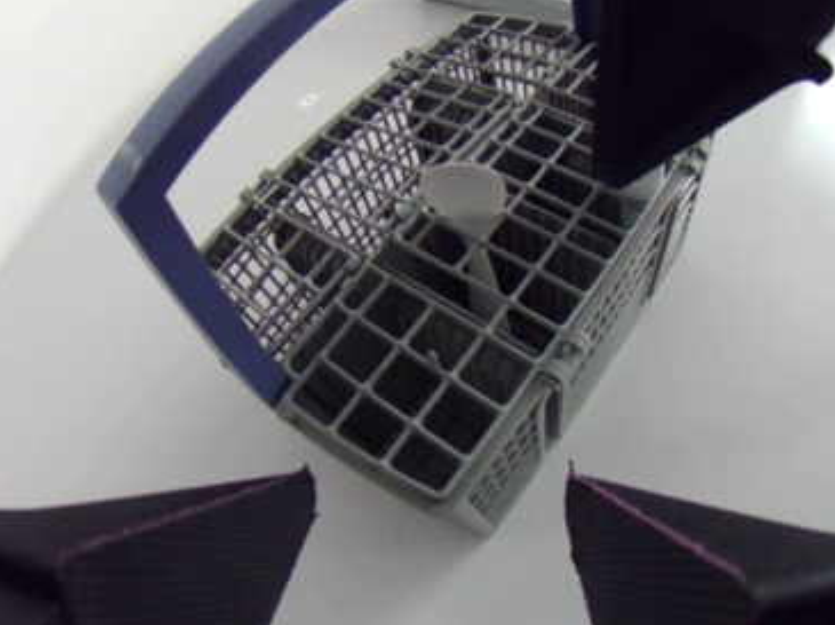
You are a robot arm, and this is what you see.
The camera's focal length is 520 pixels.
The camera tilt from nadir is 33 deg.
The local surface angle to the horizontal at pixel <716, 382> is 0 deg.
